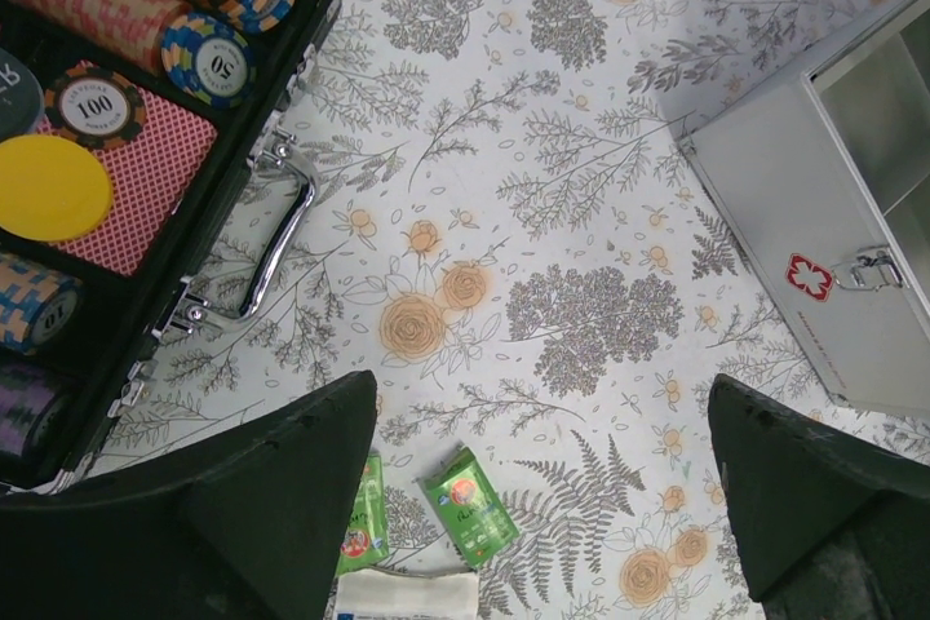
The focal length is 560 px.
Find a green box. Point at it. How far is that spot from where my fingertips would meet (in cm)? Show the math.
Where the fingertips would meet: at (536, 386), depth ≈ 14.9 cm
Green box: at (464, 497), depth ≈ 32.9 cm
Ahead = object depth - fingertip depth = 32.9 - 14.9 = 18.0 cm
Right of the fingertips ≈ -4.6 cm
Down from the fingertips ≈ 8.9 cm
Straight-line distance = sqrt(ahead^2 + right^2 + down^2) = sqrt(18.0^2 + (-4.6)^2 + 8.9^2) = 20.6 cm
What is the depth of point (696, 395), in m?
0.407
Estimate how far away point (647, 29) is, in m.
0.401
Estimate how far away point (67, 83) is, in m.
0.263
